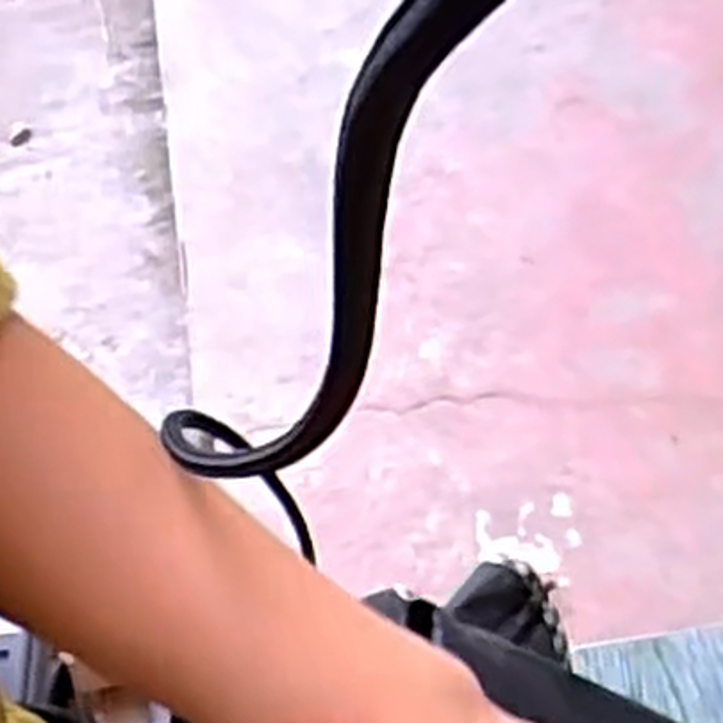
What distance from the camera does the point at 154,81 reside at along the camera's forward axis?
1.53m

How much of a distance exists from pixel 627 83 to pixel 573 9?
13.8 cm

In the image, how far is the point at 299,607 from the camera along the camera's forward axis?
32.1 cm

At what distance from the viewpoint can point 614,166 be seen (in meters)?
1.39

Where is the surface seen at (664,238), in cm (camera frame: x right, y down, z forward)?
(30.4, -12.2, 133.8)

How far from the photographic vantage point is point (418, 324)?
1334 mm

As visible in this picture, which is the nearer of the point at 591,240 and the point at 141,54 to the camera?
the point at 591,240

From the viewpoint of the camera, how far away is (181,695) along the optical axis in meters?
0.31

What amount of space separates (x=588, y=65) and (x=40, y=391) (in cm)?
130.9

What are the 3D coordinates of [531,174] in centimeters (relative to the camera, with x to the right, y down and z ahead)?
(17.7, -19.3, 140.4)

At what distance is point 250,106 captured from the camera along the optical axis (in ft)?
4.85

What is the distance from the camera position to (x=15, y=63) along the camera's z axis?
5.379 ft

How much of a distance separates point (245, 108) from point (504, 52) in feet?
1.03

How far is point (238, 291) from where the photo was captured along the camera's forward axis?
1.37 metres

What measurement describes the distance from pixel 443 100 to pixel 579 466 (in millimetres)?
487

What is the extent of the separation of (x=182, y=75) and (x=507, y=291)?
461mm

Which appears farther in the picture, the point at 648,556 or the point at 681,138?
the point at 681,138

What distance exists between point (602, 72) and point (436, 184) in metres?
0.24

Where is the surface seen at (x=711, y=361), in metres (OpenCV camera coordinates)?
(0.334, 0.000, 1.262)

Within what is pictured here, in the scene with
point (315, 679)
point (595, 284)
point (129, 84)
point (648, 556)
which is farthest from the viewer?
point (129, 84)

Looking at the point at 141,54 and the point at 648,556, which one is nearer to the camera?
the point at 648,556

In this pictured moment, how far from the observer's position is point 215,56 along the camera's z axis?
152.2 centimetres

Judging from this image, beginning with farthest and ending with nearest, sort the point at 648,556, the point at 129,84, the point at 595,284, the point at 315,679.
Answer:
the point at 129,84 → the point at 595,284 → the point at 648,556 → the point at 315,679
